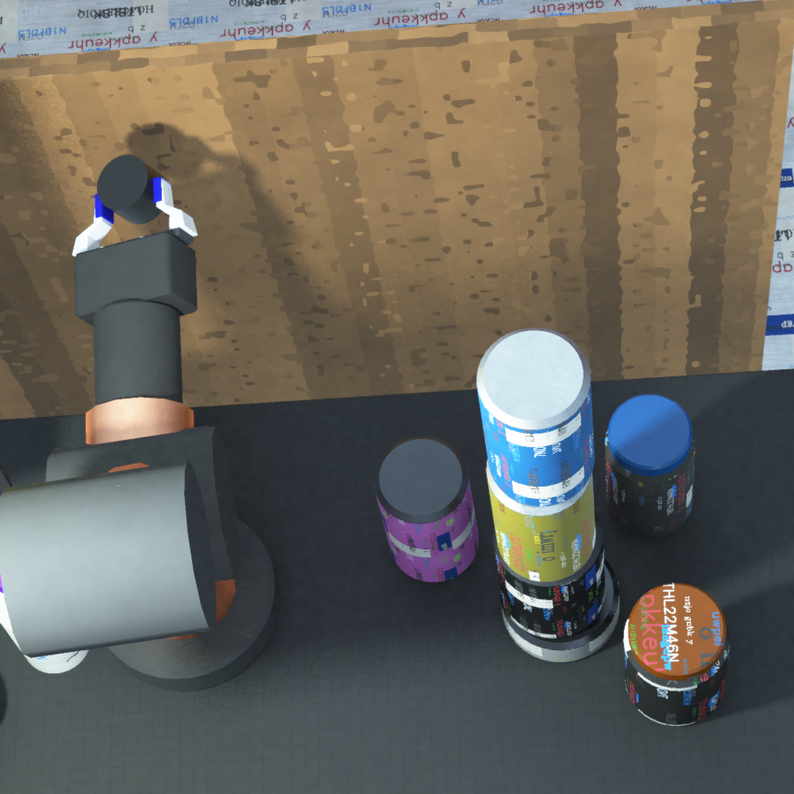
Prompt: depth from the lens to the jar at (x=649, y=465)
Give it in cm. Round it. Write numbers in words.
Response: One hundred sixty-one centimetres.

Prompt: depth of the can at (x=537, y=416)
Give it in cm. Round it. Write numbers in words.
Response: One hundred thirty-five centimetres.

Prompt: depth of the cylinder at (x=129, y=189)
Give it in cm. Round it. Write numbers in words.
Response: One hundred seventy-five centimetres.

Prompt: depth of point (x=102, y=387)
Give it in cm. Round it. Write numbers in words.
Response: One hundred sixty-nine centimetres.

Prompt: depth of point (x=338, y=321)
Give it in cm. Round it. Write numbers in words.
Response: Two hundred thirteen centimetres.

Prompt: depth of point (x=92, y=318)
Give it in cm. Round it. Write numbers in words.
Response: One hundred seventy-three centimetres.

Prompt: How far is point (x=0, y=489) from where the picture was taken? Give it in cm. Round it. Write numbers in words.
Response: One hundred sixty-two centimetres.

